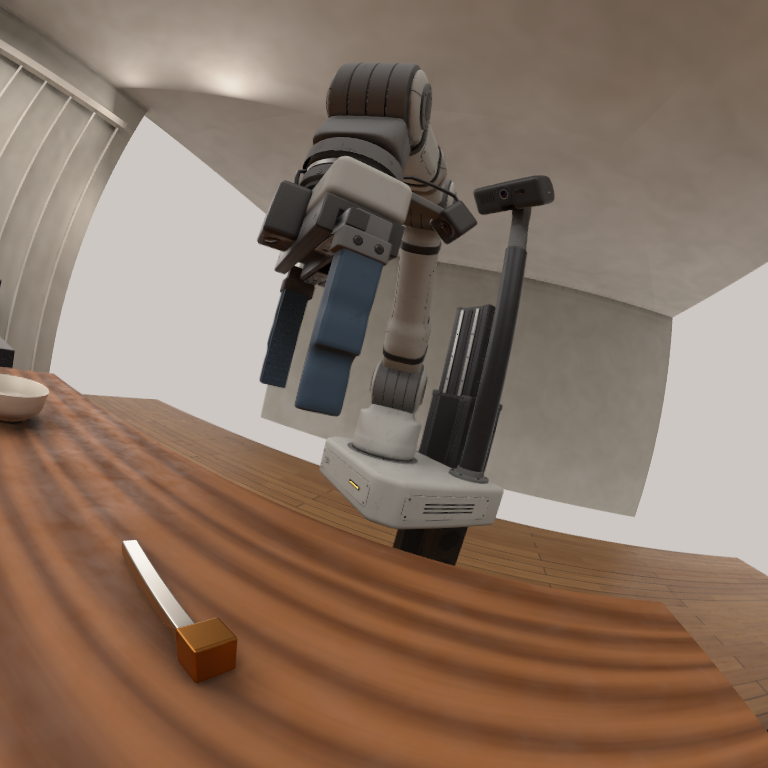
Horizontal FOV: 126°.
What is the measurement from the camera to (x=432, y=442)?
88.9 centimetres

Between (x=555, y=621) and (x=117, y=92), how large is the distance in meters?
4.08

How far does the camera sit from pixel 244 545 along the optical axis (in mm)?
278

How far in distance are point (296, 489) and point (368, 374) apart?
2702 millimetres

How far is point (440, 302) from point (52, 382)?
4812 millimetres

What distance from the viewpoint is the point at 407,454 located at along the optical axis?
74.0 centimetres

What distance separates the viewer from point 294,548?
0.991ft

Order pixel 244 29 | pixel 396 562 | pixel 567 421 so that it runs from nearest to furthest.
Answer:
1. pixel 396 562
2. pixel 244 29
3. pixel 567 421

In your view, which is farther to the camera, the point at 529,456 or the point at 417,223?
the point at 529,456

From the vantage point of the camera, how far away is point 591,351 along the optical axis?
14.063ft

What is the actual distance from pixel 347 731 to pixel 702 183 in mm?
3248

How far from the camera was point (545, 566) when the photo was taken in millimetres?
2067

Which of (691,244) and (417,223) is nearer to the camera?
(417,223)

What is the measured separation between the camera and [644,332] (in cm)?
406.1

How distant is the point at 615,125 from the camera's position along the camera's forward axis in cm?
149.9

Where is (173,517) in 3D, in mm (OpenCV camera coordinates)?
(-203, 129, 278)

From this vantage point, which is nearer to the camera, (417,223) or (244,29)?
(417,223)

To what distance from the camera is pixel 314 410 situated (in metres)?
0.15

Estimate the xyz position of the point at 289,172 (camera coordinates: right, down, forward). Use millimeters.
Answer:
(-1031, -2307, 3242)

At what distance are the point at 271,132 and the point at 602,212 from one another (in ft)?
10.29

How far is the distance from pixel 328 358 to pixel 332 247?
0.05m

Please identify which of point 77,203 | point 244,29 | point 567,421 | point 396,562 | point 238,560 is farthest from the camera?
point 567,421

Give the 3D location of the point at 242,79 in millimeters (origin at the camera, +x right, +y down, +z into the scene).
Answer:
(-1087, -2340, 1809)
